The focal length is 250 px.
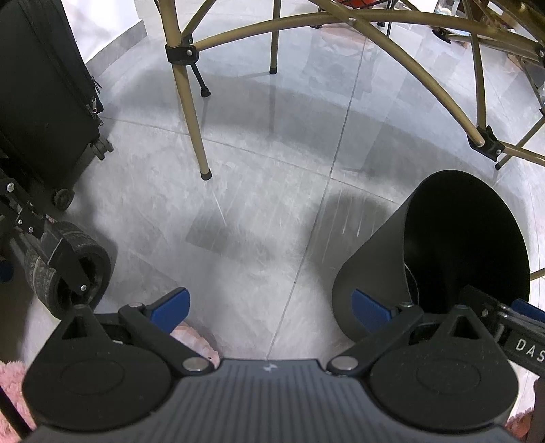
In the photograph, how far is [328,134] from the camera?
590 mm

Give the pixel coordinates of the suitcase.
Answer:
(41,95)

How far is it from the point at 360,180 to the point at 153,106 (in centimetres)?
60.3

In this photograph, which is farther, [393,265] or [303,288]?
[303,288]

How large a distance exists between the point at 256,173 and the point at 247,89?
29.9cm

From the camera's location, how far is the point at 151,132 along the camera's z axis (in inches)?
22.95

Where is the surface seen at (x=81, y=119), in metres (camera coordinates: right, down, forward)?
(-0.431, -0.246, 0.419)

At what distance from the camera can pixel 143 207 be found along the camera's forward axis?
0.503 metres

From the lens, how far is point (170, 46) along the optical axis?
23.6cm

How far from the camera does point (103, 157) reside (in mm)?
549

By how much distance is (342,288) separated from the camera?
37.7cm

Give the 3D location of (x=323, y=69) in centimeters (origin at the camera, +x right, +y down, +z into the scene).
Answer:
(16.6, -51.5, 70.0)

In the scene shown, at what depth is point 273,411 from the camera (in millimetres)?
43

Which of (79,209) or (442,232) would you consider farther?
(79,209)

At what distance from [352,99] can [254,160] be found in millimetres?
368

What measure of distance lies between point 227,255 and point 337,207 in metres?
0.242

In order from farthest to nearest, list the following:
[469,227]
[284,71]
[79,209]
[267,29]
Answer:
[284,71]
[79,209]
[469,227]
[267,29]

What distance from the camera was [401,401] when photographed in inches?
1.61
